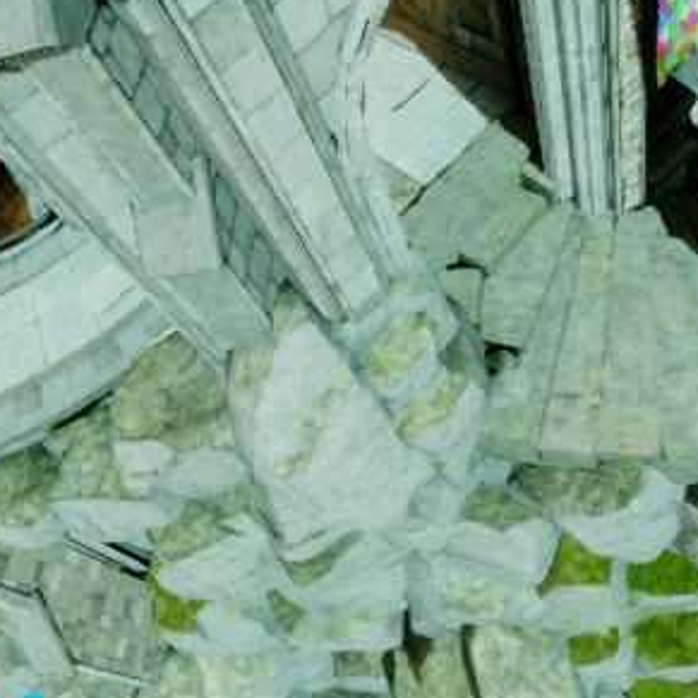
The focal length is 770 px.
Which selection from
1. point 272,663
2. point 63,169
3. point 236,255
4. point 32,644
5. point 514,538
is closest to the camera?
point 63,169

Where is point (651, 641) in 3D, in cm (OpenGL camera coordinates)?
(531, -511, -1431)

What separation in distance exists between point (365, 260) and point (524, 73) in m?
4.13

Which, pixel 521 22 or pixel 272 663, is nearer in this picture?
pixel 521 22

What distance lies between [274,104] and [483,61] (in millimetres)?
6787

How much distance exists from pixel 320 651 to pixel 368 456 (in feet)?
31.2

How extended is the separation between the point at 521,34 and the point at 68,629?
13.9m

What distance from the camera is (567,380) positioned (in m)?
9.98

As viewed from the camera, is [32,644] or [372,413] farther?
[32,644]

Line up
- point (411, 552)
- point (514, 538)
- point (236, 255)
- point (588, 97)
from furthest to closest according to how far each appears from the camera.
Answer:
point (411, 552) → point (514, 538) → point (588, 97) → point (236, 255)

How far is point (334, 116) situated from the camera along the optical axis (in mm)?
6609

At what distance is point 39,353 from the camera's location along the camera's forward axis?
1181cm

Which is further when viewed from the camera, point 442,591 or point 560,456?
point 442,591

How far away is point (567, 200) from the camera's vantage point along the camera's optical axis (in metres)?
10.7

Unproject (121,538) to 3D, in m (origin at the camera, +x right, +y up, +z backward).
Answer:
(-3.72, -3.03, -12.57)

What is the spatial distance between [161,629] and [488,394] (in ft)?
34.3

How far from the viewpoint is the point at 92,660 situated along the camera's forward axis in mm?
16388

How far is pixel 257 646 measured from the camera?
17.4 metres

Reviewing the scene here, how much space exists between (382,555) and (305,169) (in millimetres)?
7980

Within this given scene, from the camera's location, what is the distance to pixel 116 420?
10.9m

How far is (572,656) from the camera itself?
14.2m

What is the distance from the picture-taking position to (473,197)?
1051cm

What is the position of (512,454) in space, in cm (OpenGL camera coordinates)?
(209, -132, -1017)
